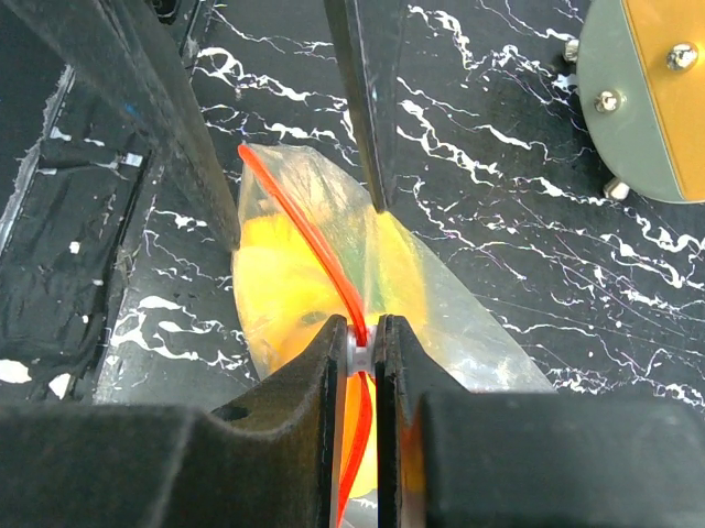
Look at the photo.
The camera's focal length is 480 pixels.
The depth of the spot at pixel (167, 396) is 34.7 cm.
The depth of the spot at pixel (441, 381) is 8.9 cm.
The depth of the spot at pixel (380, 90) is 11.7 cm.
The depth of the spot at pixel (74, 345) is 33.8 cm.
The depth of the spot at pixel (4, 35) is 35.6 cm.
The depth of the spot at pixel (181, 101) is 11.8 cm.
